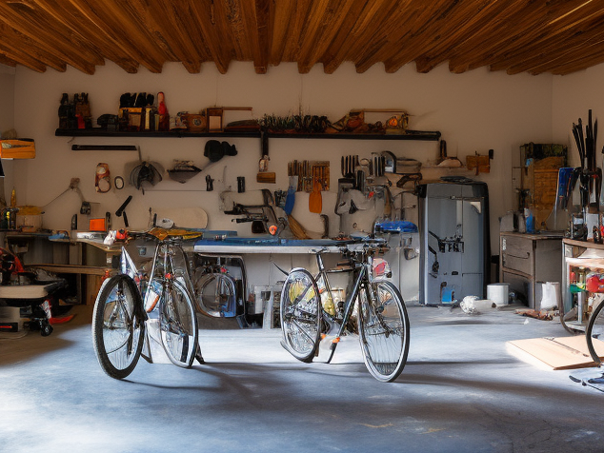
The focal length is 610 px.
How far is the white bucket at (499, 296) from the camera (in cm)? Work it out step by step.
Edge pixels: (497, 283), (497, 306)
True size ≈ 28.3 cm
Size in pixels = 306 - 283 = 23 px
Distance = focal length · true size / size in pixels = 610 · 28.3 / 23 = 750.6 cm
